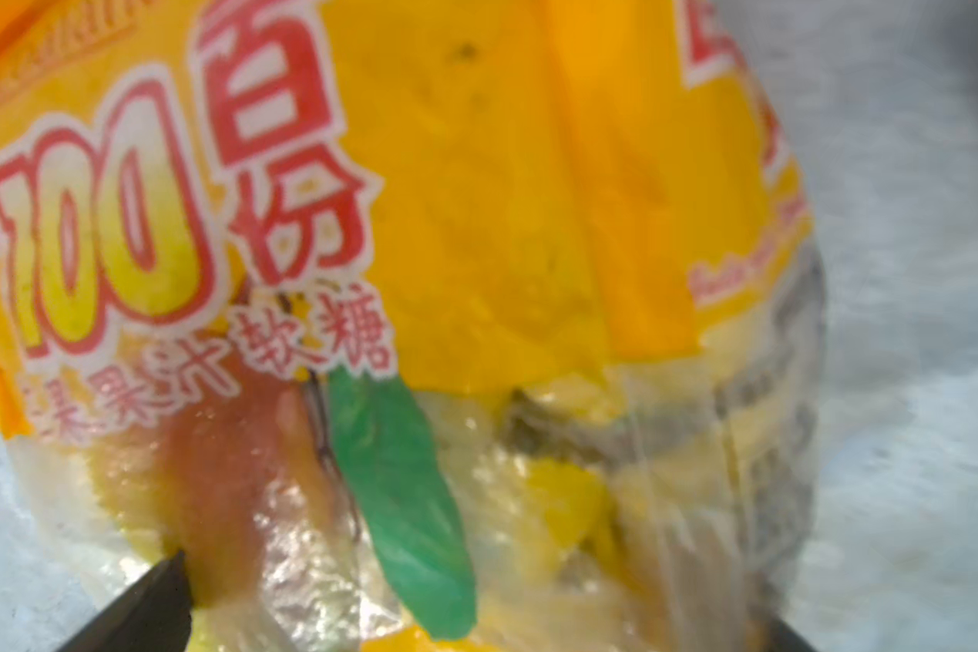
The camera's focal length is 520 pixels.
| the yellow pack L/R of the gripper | left |
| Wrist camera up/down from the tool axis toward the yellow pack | up |
